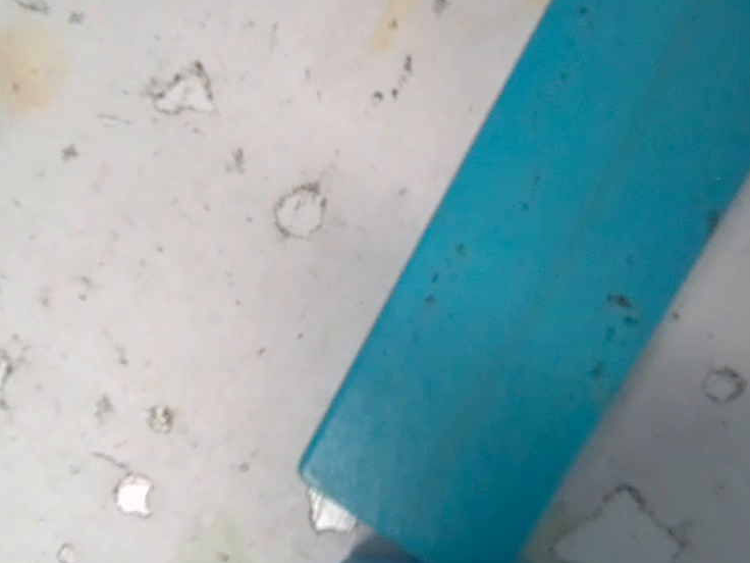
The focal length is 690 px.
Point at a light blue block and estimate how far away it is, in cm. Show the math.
Location: (613, 98)
Edges: (486, 120), (703, 245)
Size in the image = sqrt((703 - 486)**2 + (245 - 120)**2) = 250 px
Physical size ~ 2.8 cm
Depth = focal length * physical size / size in the image = 690 * 2.8 / 250 = 7.7 cm
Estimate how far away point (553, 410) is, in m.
0.08
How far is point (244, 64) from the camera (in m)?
0.10
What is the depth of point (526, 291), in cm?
8.0
